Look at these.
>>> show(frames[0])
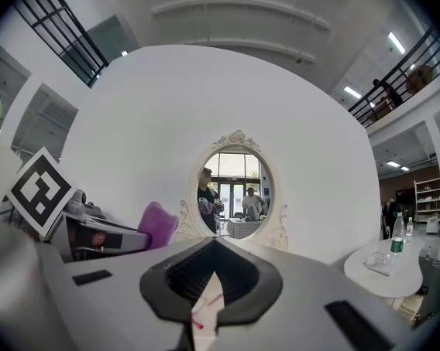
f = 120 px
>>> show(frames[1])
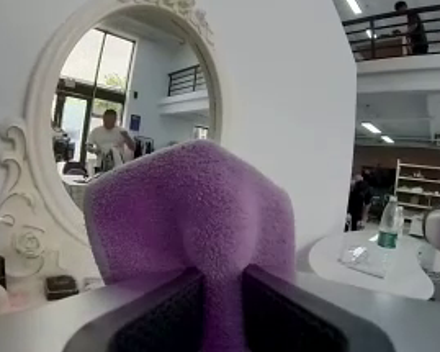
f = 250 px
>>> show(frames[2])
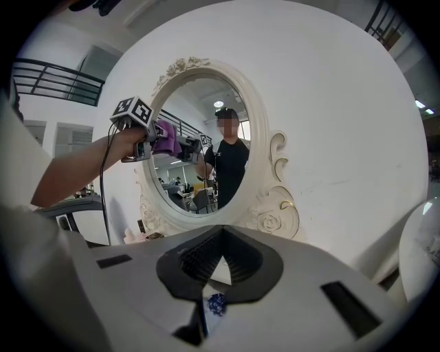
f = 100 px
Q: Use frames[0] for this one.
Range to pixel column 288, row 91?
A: 0.814 m.
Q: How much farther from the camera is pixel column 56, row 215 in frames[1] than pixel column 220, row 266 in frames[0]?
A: 0.343 m.
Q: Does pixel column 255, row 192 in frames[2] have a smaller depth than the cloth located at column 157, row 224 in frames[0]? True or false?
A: False.
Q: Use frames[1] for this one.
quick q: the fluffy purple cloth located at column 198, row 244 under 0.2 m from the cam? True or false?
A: True.
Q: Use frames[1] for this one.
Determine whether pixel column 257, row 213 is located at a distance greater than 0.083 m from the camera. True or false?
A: True.
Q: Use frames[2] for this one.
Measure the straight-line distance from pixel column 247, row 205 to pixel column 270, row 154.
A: 0.143 m.
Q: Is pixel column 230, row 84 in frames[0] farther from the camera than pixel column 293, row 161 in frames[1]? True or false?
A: False.
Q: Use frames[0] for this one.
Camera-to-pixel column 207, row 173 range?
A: 0.671 m.
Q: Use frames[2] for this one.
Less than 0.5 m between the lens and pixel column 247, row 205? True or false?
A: True.
